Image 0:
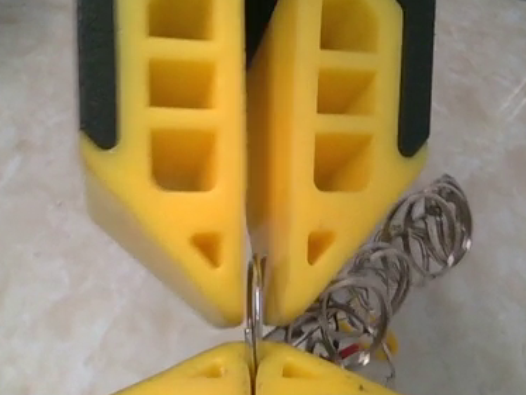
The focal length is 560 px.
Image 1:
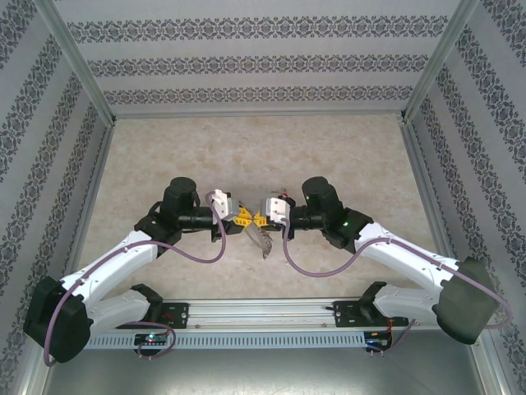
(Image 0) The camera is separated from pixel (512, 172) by 474 mm.
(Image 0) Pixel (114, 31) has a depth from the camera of 82 mm.
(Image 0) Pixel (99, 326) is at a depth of 300 mm.
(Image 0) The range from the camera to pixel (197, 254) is 88 mm.
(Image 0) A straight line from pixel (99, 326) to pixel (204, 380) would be 240 mm long.
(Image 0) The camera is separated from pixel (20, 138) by 357 mm.
